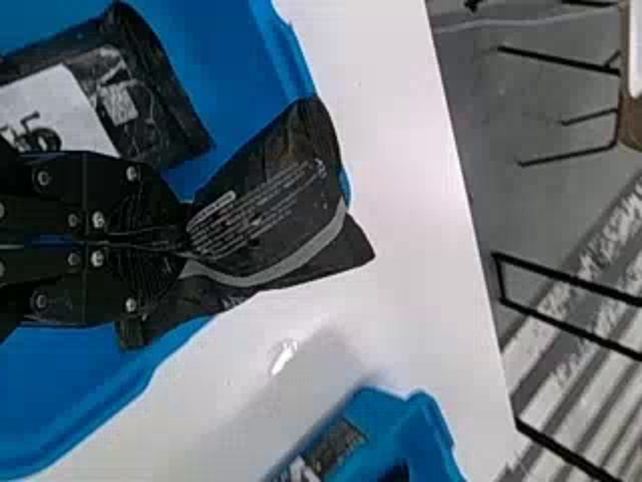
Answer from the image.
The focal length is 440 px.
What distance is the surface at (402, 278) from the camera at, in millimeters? 453 millimeters
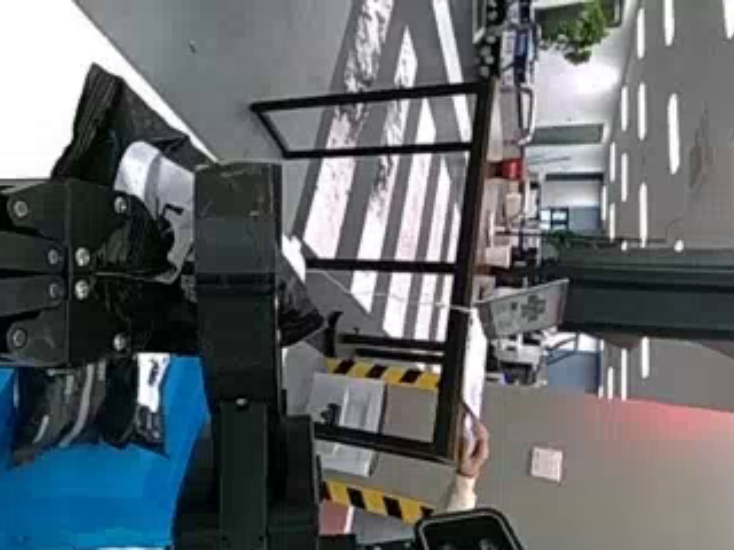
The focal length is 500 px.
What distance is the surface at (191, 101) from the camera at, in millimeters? 1718 millimeters
